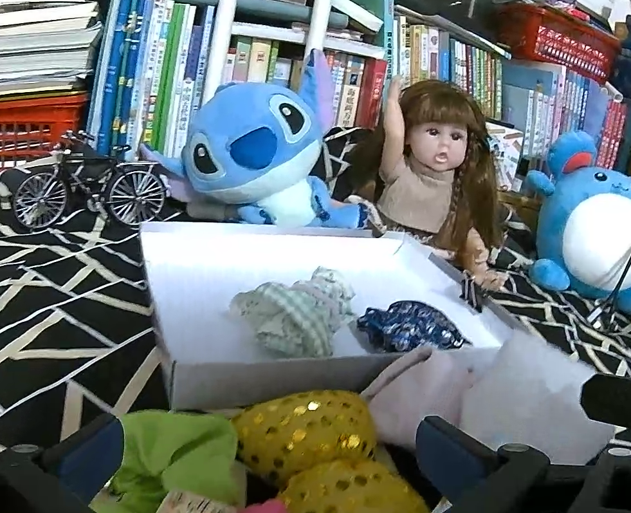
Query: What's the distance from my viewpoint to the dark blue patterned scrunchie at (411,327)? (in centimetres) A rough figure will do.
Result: The dark blue patterned scrunchie at (411,327) sits about 36 cm away.
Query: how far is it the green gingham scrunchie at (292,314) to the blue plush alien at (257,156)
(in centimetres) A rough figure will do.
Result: About 22 cm, straight-line.
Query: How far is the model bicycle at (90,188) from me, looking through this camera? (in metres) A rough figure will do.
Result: Roughly 0.49 m from the viewpoint.
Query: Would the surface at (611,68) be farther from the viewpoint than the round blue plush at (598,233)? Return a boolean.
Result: true
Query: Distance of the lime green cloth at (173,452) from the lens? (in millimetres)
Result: About 175 mm from the camera.
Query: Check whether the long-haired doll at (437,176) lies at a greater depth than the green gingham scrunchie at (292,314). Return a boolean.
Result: true
